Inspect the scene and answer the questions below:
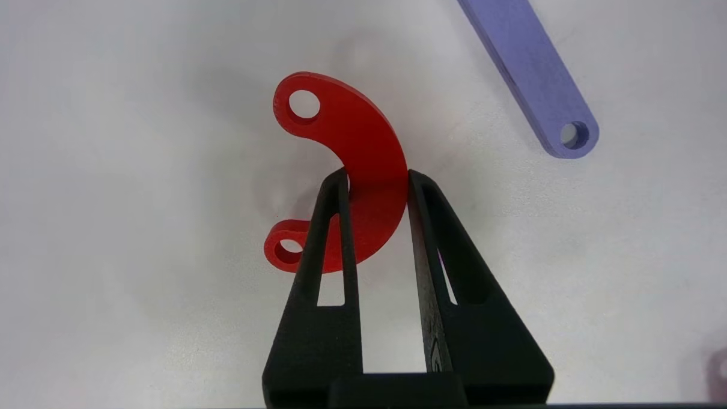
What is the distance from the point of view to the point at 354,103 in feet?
0.372

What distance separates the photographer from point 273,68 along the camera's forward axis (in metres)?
0.145

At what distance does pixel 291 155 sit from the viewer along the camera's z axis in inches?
5.85

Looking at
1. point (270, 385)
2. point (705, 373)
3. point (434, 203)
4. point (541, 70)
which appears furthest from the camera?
point (705, 373)

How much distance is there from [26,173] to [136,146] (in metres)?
0.048

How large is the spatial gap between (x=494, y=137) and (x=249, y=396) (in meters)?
0.145

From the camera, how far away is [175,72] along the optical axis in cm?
14.5

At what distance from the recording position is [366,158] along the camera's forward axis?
0.122 m

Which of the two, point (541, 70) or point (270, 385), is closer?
point (270, 385)

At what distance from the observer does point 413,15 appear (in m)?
0.142

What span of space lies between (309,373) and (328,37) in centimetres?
11.9

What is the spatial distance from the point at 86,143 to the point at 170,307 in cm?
7.4

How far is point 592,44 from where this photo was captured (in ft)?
0.466

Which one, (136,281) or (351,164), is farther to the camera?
(136,281)

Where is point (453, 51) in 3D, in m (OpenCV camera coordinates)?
(0.033, -0.057, 0.143)

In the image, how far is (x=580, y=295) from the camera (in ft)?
0.506

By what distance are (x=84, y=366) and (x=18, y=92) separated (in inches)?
4.57

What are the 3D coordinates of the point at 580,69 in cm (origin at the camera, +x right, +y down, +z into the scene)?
(8.0, -5.0, 14.3)

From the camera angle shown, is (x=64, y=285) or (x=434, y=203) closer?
(x=434, y=203)

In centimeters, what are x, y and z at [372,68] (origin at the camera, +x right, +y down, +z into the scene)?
(0.3, -5.1, 14.4)

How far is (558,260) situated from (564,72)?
0.231 ft

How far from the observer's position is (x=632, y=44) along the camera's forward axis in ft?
0.466

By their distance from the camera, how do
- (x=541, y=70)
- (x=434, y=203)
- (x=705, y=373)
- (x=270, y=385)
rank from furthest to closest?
(x=705, y=373) → (x=541, y=70) → (x=434, y=203) → (x=270, y=385)
